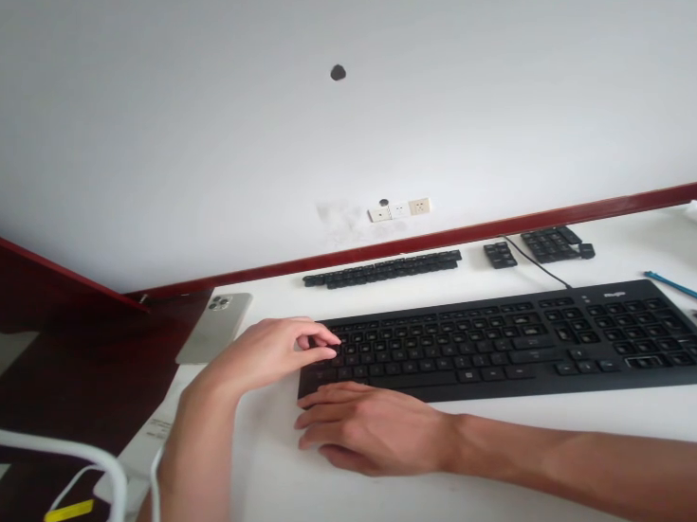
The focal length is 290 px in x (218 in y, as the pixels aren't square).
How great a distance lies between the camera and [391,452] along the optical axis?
220 mm

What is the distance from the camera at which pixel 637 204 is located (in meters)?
1.141

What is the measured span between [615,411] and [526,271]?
8.96 inches

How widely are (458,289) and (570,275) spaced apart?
141 mm

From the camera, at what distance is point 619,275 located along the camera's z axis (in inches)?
13.40

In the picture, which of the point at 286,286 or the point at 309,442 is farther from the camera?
the point at 286,286

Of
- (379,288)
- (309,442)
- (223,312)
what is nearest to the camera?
(309,442)

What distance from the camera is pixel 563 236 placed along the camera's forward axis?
416mm

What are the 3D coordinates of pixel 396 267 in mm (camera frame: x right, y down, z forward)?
(77, 16, 463)

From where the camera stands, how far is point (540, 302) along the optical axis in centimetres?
32.9

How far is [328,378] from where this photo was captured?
0.329 metres

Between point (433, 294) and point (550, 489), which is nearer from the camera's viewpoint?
point (550, 489)

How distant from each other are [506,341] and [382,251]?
108.4 centimetres

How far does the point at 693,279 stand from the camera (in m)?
0.308

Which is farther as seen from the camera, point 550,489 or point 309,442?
point 309,442

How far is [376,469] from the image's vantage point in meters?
0.227

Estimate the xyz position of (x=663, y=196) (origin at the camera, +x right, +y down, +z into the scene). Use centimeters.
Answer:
(122.7, -33.1, 110.5)

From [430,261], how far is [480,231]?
38.62 inches

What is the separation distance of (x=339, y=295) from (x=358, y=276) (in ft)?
0.169

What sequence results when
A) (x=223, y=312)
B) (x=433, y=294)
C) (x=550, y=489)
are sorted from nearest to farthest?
1. (x=550, y=489)
2. (x=433, y=294)
3. (x=223, y=312)

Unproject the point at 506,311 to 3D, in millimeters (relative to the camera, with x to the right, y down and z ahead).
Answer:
(190, 80, 334)

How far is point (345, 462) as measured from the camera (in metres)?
0.243

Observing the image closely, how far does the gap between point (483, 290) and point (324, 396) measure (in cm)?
25.7
